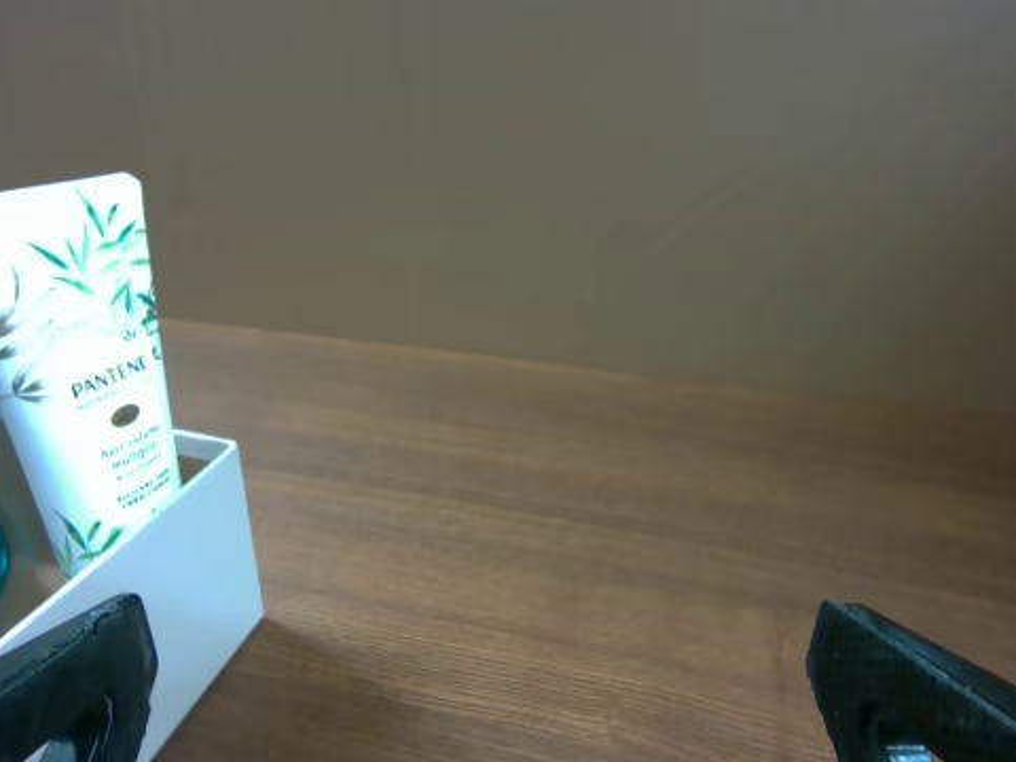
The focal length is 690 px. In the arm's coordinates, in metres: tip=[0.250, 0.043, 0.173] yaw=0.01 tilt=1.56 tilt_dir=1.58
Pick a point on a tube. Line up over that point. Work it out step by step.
Tube: at (70, 363)
Where the gripper would land: below the picture
Gap right in the picture: about -0.150 m
Gap up in the picture: about 0.146 m
Picture right, in the arm's axes = (cos(yaw), sin(yaw)) = (cos(0.01), sin(0.01)) = (1.000, 0.010)
Picture up, in the arm's axes = (-sin(yaw), cos(yaw)) = (-0.010, 1.000)
Move = gap right * picture right + gap up * picture up = -0.150 * (1.000, 0.010) + 0.146 * (-0.010, 1.000) = (-0.151, 0.144) m
Target = tip + move = (0.250, 0.043) + (-0.151, 0.144) = (0.099, 0.187) m
Distance to move = sqrt((-0.151)^2 + 0.144^2) = 0.209 m
Already lined up (within 0.02 m)? 0.209 >= 0.02, so no
